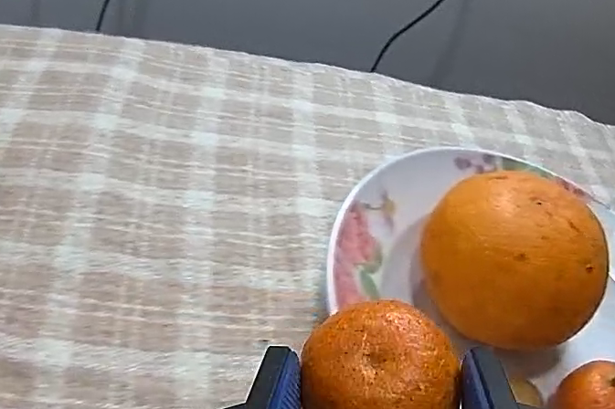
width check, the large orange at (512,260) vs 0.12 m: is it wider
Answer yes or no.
No
